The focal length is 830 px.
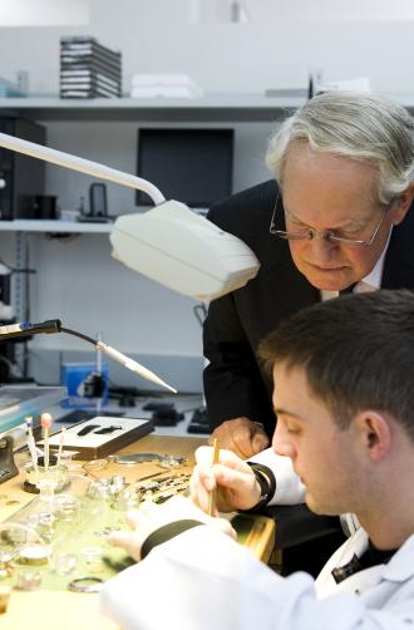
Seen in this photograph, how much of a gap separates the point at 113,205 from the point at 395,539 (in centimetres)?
270

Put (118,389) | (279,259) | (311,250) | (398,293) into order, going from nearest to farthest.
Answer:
1. (398,293)
2. (311,250)
3. (279,259)
4. (118,389)

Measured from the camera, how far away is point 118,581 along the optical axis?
3.01ft

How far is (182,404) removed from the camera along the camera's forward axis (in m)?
3.20

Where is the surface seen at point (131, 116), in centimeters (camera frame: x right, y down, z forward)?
(-31, -81, 343)

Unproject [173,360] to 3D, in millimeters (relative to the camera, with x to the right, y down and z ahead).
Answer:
(-139, 193, 3477)

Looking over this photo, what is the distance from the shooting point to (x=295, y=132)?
131 cm

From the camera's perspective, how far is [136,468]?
65.6 inches

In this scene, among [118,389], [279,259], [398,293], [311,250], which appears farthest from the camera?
[118,389]

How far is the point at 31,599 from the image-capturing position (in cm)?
104

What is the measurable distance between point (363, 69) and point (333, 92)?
209 cm

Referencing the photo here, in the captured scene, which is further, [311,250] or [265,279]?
[265,279]

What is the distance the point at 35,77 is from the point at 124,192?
0.63 meters

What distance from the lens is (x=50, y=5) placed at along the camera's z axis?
5.17 m

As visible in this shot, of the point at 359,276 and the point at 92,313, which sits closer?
the point at 359,276

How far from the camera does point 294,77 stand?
3.39 m

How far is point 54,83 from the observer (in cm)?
358

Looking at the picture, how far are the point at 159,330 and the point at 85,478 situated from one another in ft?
6.78

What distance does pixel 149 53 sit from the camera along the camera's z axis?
11.4 feet

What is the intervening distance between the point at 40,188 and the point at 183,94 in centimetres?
77

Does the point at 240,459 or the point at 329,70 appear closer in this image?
the point at 240,459

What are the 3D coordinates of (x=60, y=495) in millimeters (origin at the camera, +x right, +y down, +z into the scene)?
(-250, 308, 1410)

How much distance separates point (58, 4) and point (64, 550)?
460 centimetres
